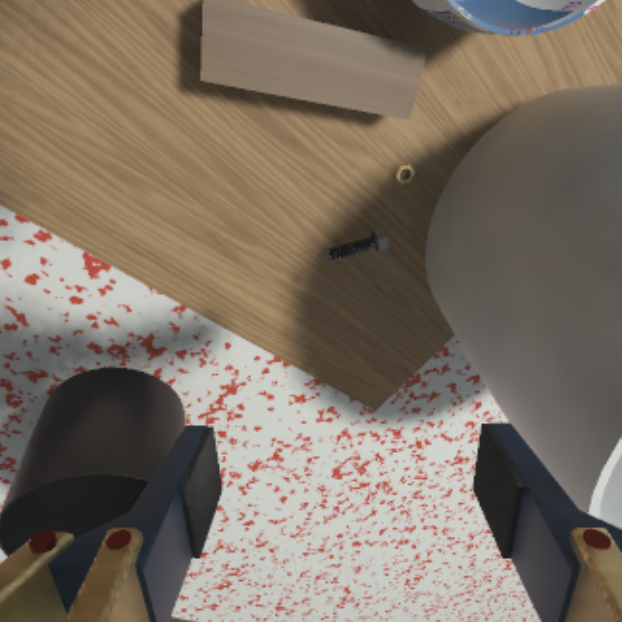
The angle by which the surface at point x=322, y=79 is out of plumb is 90°.
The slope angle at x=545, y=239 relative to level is 84°.
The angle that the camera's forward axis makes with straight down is 33°.
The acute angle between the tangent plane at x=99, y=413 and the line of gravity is 1°.
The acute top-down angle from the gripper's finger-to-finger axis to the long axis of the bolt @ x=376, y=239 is 10°.
